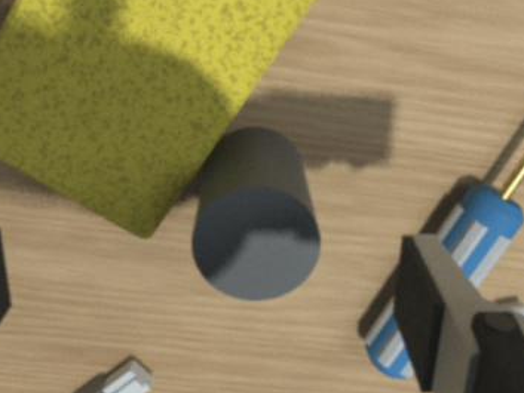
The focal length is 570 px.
What's the approach-axis offset to the sponge at pixel <142, 26> from the fingertips? Roughly is fine.
=> Projected onto the approach axis, the distance from the fingertips to the sponge at pixel <142, 26> comes to 2in.
Determine whether the gripper is lined up with the screwdriver to a tolerance of 2in.
=> No
As the gripper's camera sees it, which way, up or down, to aim at the sponge at pixel <142, 26>?
=> In image space, the end effector points at the sponge at pixel <142, 26> after moving up.
What distance separates the screwdriver from the camera? Roughly is fine.
=> The depth at the screwdriver is 7in.
